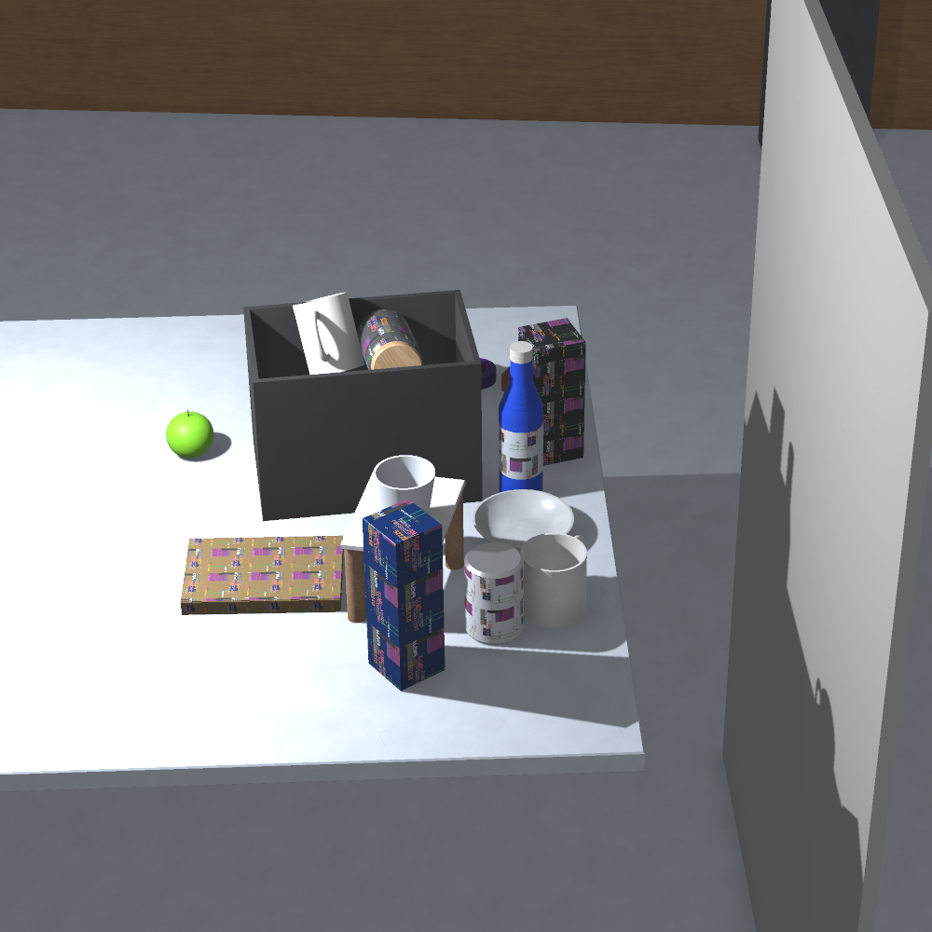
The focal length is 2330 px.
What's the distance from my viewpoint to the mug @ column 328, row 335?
approx. 10.3 ft
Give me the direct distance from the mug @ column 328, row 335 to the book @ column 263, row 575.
approx. 1.2 ft
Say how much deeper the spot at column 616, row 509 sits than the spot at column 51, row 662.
approx. 6.2 ft
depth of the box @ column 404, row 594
approx. 9.1 ft
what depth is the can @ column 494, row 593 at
approx. 9.4 ft
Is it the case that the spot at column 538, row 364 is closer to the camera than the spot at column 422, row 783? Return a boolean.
true
